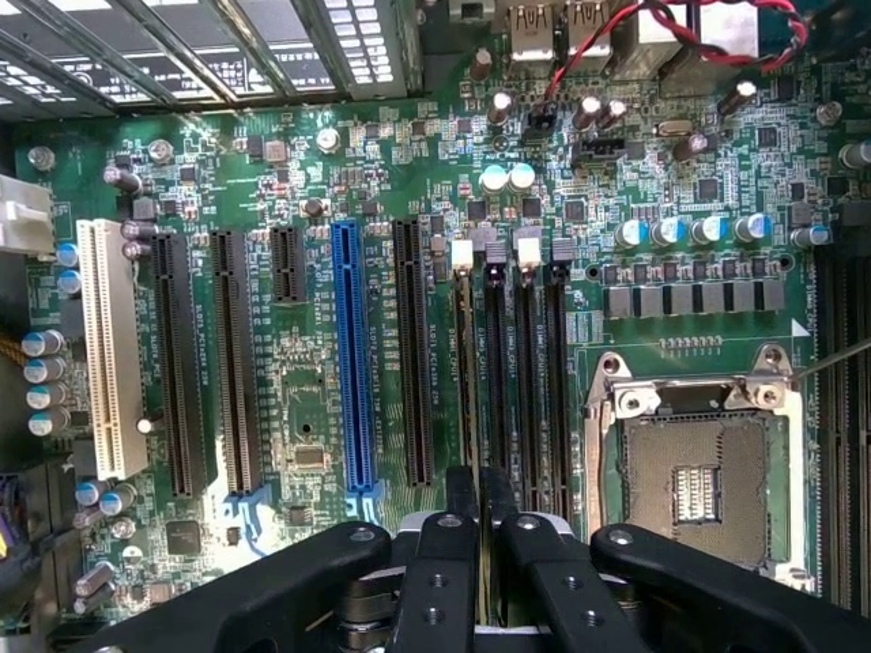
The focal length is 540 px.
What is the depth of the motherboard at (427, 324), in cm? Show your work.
Physical size ≈ 26.6 cm
Endpoints: (65, 339), (815, 308)
Apparent size = √((815 − 65)² + (339 − 308)²) = 751 px
Distance from the camera = focal length × physical size ÷ apparent size = 540 × 26.6 ÷ 751 = 19.1 cm
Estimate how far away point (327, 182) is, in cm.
18.7
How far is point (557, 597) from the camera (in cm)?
8.0
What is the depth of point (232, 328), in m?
0.184
